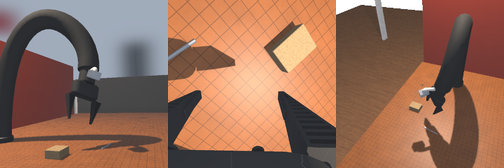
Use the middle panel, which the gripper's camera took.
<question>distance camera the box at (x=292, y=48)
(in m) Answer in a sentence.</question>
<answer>The box at (x=292, y=48) is at a depth of 0.206 m.</answer>
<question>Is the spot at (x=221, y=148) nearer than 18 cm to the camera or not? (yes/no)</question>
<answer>No.</answer>
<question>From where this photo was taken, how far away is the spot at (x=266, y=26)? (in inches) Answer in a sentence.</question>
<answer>In this image, the depth of the spot at (x=266, y=26) is roughly 8.3 in.</answer>
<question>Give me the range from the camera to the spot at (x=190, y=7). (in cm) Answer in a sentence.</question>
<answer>Relative to the camera, the spot at (x=190, y=7) sits at a depth of 17.9 cm.</answer>
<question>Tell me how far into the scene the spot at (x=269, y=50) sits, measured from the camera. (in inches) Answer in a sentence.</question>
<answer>The distance from the camera to the spot at (x=269, y=50) is 8.4 in.</answer>
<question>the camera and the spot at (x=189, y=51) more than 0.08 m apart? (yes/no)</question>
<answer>Yes.</answer>
